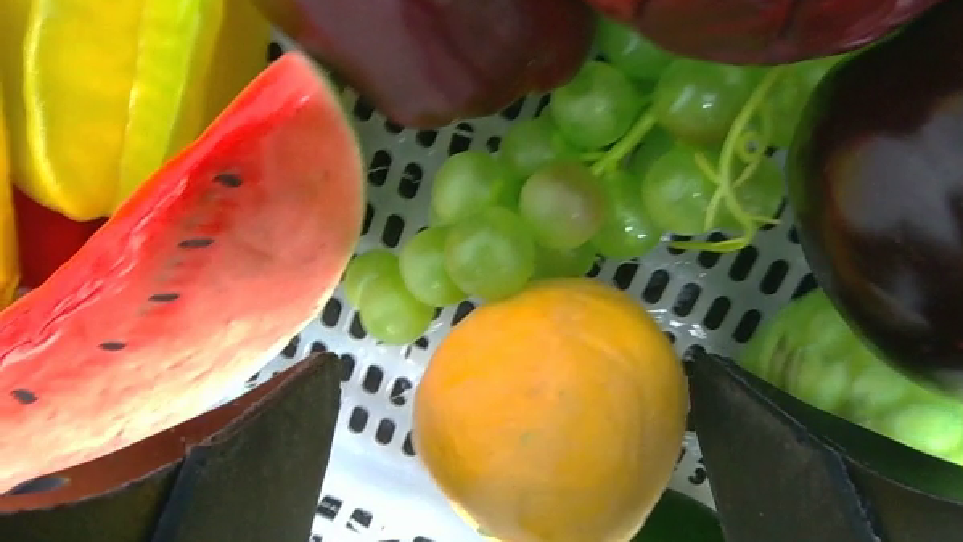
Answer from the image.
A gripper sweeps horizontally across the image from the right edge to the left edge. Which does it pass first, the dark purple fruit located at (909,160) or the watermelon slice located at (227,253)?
the dark purple fruit

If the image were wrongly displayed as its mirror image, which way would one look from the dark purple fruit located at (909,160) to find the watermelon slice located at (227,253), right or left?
right

